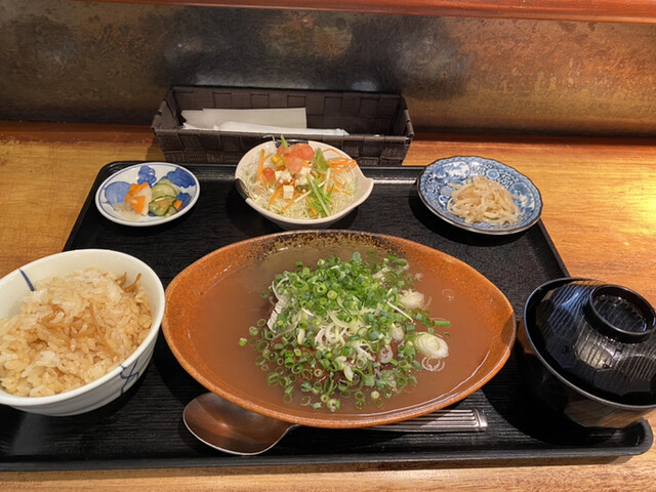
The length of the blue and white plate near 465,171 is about 11.4 cm.
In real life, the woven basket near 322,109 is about 25.2 cm long.
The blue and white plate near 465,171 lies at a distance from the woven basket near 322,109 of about 15.8 cm.
